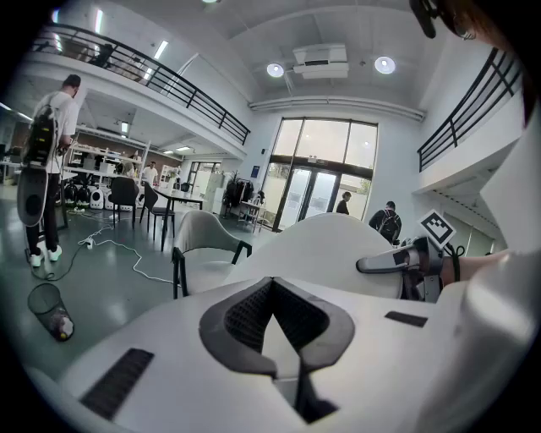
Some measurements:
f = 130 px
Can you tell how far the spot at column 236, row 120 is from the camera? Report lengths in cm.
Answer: Roughly 402.5 cm
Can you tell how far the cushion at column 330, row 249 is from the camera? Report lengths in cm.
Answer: Roughly 20.0 cm
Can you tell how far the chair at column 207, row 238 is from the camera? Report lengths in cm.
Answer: Roughly 88.1 cm
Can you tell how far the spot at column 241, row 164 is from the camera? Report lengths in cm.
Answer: Roughly 479.6 cm
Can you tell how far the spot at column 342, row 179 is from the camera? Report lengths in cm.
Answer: Roughly 354.1 cm
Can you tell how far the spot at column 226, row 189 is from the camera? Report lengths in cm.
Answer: Roughly 429.4 cm
